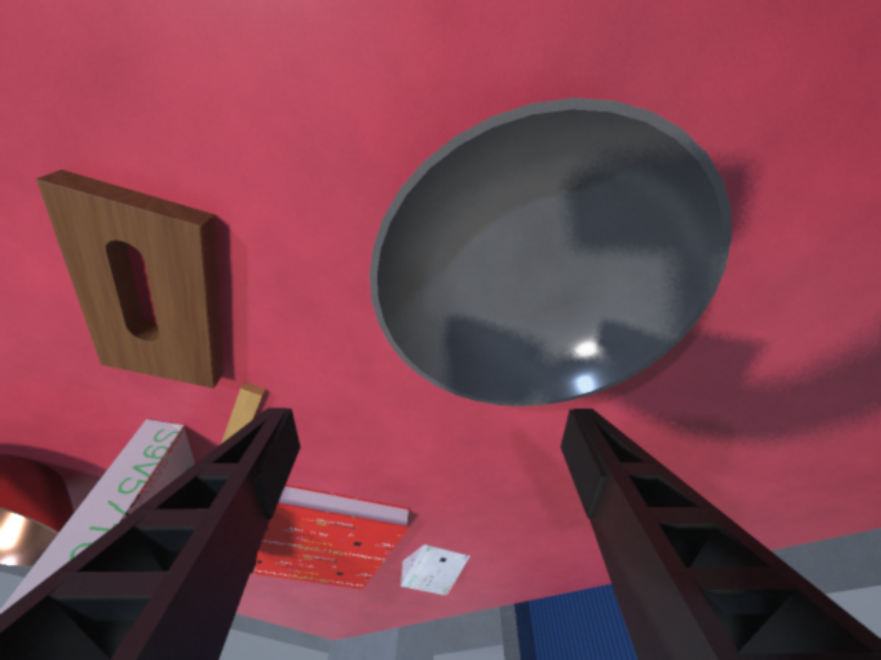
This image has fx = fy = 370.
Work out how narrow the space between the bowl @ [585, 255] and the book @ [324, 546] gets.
Roughly 19.0 centimeters
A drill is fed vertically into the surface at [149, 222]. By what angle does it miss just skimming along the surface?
Roughly 90°
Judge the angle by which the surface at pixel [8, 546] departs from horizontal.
Roughly 54°
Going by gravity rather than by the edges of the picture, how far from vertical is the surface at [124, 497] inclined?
Roughly 0°
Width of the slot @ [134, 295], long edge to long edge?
Roughly 1.6 centimeters
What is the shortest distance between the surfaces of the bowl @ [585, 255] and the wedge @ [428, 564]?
Roughly 26.8 centimeters
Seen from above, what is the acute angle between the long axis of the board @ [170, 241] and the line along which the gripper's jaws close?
Roughly 73°
